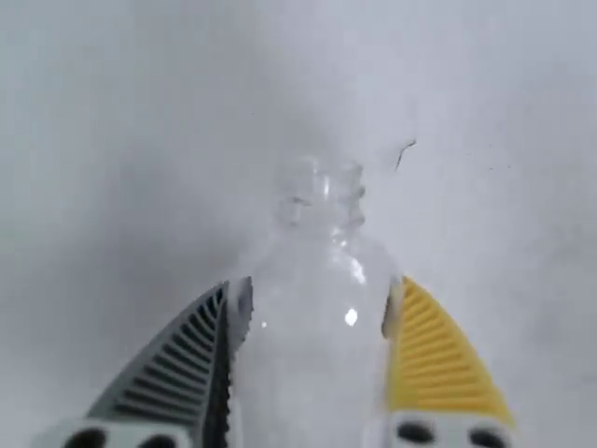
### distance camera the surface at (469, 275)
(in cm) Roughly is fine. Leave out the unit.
18

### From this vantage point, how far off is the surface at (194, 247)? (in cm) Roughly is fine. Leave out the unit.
18

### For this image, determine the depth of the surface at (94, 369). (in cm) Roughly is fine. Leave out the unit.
18

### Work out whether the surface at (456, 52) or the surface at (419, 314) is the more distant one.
surface at (456, 52)

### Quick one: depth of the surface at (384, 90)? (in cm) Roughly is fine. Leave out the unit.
19

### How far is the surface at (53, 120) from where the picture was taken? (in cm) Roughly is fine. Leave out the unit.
19

